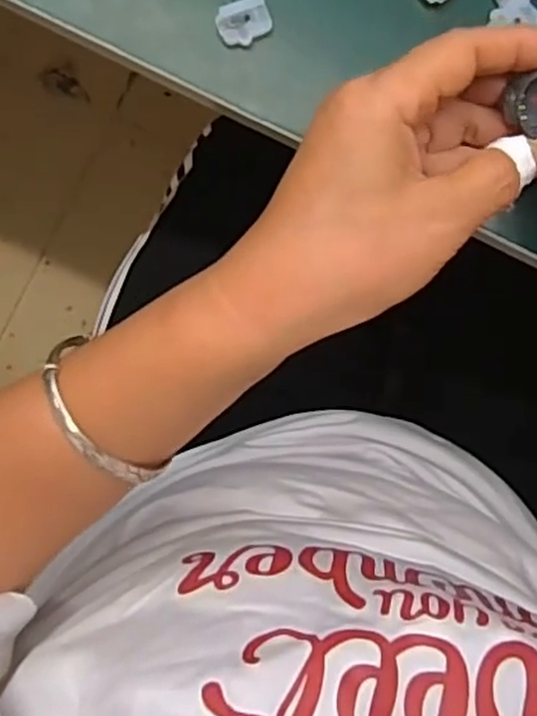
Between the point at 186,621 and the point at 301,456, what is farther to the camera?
the point at 301,456

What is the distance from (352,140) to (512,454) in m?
0.40

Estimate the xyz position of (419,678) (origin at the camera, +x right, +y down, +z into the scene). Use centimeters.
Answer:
(5.2, 10.9, 26.4)

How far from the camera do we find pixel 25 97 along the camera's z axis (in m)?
1.00

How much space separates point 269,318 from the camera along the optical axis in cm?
23.6

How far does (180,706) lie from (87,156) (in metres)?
0.92

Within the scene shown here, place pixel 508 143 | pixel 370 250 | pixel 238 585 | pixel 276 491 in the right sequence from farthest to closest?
pixel 276 491, pixel 238 585, pixel 508 143, pixel 370 250

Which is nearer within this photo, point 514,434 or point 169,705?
point 169,705

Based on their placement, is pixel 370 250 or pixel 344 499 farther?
pixel 344 499

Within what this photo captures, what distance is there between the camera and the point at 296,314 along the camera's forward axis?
0.770 feet

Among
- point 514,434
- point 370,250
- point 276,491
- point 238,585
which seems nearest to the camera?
point 370,250

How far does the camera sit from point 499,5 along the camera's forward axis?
11.40 inches

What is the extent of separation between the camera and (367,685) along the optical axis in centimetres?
25.4

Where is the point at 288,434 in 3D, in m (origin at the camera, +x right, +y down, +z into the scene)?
(0.013, 0.046, 0.463)

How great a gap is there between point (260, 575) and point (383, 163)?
0.547 ft

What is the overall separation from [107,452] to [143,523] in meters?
0.15

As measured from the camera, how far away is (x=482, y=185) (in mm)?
238

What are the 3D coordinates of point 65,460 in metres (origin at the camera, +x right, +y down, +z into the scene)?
(-0.079, 0.039, 0.295)

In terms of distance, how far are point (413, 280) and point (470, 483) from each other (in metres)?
0.26

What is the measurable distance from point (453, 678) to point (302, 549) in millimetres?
77

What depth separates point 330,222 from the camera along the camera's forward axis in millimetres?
226

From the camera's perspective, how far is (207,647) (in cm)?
25.3

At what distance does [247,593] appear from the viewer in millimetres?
286
